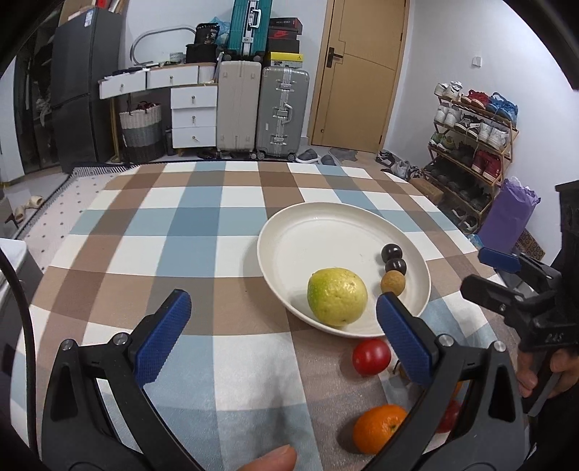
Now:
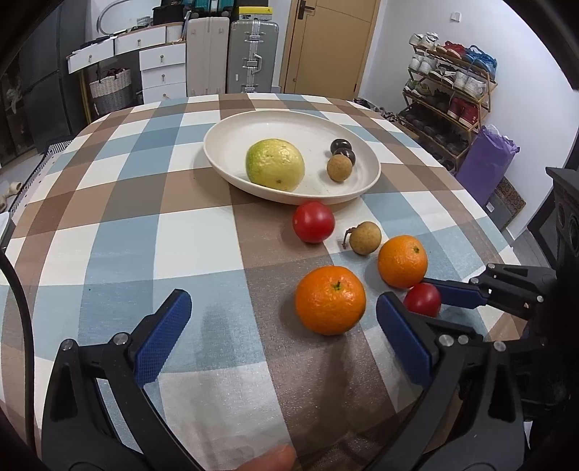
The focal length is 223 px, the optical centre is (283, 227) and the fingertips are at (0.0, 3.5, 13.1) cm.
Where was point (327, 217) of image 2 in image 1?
[385, 354]
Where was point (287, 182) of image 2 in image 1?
[350, 320]
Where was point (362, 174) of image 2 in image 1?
[411, 287]
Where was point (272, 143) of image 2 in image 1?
[338, 277]
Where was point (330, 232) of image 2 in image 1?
[386, 366]
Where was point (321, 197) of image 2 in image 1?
[380, 335]
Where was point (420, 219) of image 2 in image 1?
[457, 326]
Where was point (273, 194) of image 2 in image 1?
[337, 332]
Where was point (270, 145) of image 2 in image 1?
[337, 280]
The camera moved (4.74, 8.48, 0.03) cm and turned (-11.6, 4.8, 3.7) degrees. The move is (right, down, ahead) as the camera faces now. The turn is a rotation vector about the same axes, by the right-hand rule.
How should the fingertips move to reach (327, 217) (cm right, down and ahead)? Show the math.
In image 1: (385, 354)
Lens distortion: too large to triangulate
Estimated depth ~ 18.7 cm
Right of the camera = (x - centre x) * depth / focal length = (327 - 283) * 18.7 / 223 = 3.7 cm
Down from the camera = (y - centre y) * depth / focal length = (217 - 227) * 18.7 / 223 = -0.8 cm
From the fingertips = (right, down, depth) - fingertips = (3.7, -0.8, 18.7) - (0.0, 3.5, 13.1) = (3.7, -4.3, 5.6) cm
Would closing now pinch that exact spot? no
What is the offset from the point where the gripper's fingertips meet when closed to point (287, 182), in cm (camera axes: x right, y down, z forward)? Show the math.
In image 1: (350, 320)
Lens distortion: too large to triangulate
Estimated depth ~ 20.8 cm
Right of the camera = (x - centre x) * depth / focal length = (287 - 283) * 20.8 / 223 = 0.4 cm
Down from the camera = (y - centre y) * depth / focal length = (182 - 227) * 20.8 / 223 = -4.2 cm
From the fingertips = (right, down, depth) - fingertips = (0.4, -4.2, 20.8) - (0.0, 3.5, 13.1) = (0.4, -7.7, 7.7) cm
Would closing now pinch that exact spot? no
